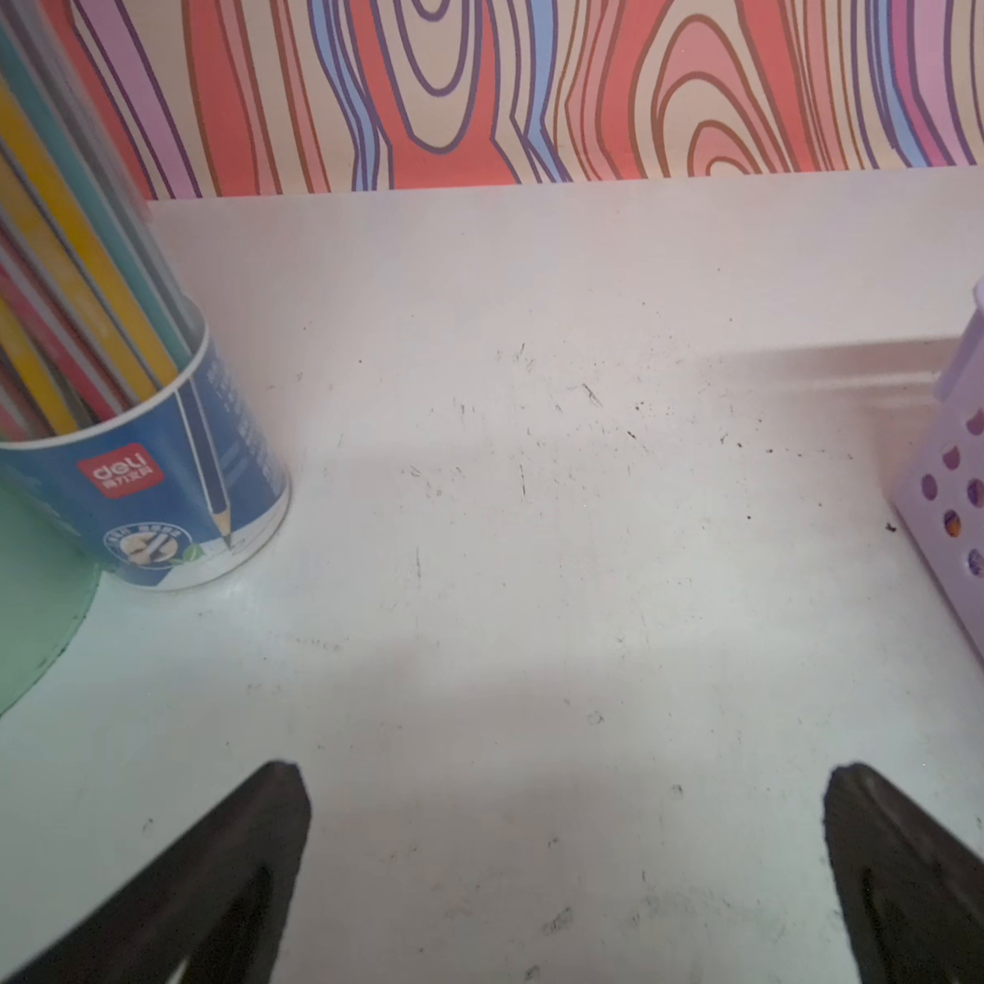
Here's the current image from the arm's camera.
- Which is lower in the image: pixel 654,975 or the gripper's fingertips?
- Pixel 654,975
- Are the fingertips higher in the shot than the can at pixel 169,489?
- No
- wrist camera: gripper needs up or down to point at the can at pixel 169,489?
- Up
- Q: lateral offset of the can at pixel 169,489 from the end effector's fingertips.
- Left: 11.4 cm
